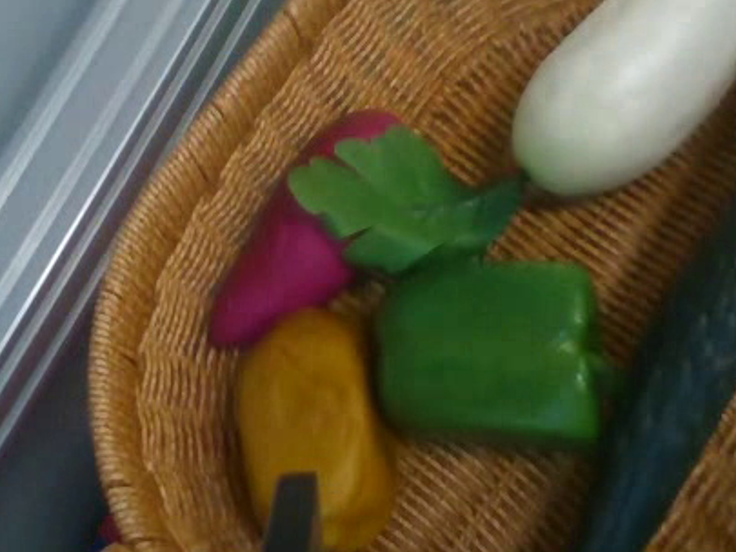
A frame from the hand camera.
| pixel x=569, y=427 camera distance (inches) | 14.3 |
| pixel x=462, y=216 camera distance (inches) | 16.6 |
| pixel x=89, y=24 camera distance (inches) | 23.5 |
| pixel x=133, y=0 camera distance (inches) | 23.6 |
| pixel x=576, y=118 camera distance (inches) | 16.0 |
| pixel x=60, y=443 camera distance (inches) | 24.3 |
